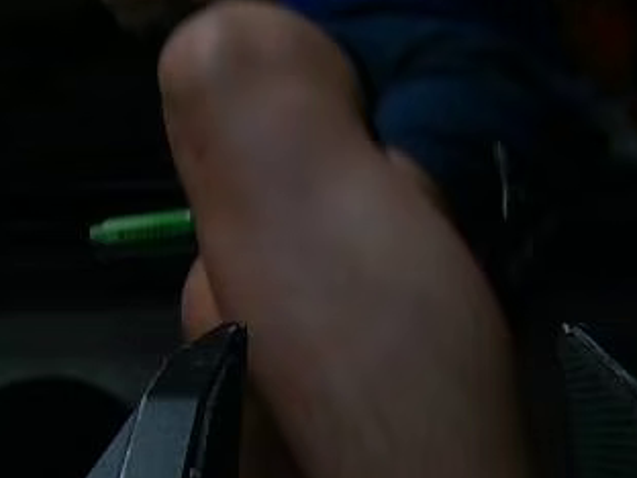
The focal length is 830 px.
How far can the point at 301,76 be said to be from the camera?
44.9 cm

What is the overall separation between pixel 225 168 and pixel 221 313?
7.7 cm

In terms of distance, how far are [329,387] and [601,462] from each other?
0.992 feet

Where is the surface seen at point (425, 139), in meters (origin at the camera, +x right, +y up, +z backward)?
(0.081, 0.076, -0.629)

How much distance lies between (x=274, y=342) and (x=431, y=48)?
1.273ft

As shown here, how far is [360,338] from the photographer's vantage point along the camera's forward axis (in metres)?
0.394

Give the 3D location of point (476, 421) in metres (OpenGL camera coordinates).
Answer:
(0.073, -0.084, -0.382)

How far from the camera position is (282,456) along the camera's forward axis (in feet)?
1.552

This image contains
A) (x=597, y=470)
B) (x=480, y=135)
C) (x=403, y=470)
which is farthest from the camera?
(x=480, y=135)

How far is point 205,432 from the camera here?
3.33 inches

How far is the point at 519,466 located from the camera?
0.385 m

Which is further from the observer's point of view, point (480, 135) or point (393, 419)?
point (480, 135)

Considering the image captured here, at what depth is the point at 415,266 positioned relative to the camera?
407 mm

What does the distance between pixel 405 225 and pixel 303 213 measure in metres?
0.052

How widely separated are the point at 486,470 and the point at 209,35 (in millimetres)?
267

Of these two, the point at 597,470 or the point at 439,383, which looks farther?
the point at 439,383

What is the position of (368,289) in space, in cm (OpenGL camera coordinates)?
(2.4, -2.4, -40.1)

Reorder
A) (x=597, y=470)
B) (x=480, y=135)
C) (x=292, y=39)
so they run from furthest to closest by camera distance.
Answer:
(x=480, y=135) > (x=292, y=39) > (x=597, y=470)

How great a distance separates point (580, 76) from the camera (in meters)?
0.858

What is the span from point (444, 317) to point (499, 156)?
0.885ft

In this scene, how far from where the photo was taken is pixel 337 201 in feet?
1.376

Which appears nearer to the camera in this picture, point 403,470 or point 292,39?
point 403,470

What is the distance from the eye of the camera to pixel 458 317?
0.401 metres
